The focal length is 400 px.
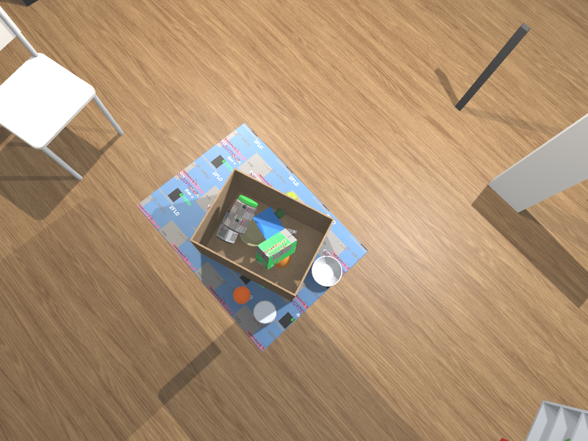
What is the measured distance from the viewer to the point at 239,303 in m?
1.507

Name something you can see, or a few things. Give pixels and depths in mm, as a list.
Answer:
- box [268, 223]: 1475 mm
- jar [241, 214]: 1376 mm

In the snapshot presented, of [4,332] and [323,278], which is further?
[4,332]

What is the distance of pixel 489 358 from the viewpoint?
2317mm

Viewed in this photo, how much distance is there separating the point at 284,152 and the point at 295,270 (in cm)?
122.7

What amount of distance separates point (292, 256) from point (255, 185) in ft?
1.037

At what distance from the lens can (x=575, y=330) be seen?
2391 millimetres

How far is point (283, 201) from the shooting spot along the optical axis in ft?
4.841

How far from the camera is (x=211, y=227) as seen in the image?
4.897ft

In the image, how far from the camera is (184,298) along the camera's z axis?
2310 mm

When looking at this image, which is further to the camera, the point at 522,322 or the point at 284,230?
the point at 522,322

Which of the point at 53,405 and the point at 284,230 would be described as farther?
the point at 53,405

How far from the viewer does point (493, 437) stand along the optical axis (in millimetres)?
2202

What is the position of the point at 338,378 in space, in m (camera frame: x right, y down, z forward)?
(0.249, 0.884, 2.240)

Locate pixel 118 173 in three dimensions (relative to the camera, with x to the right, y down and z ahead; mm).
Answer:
(-1094, -291, 2491)

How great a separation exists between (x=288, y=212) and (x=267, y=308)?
382 mm

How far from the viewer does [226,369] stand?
2.218 m

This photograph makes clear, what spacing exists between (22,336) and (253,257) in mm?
1571
